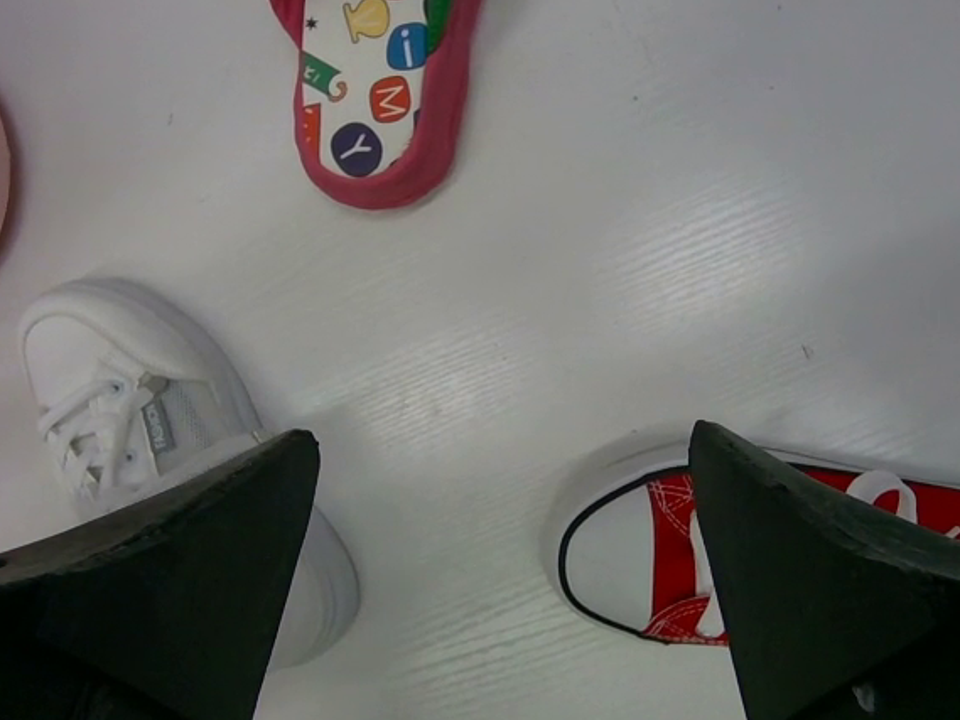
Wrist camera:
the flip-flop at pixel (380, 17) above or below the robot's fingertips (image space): above
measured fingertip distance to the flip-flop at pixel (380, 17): 9.9 in
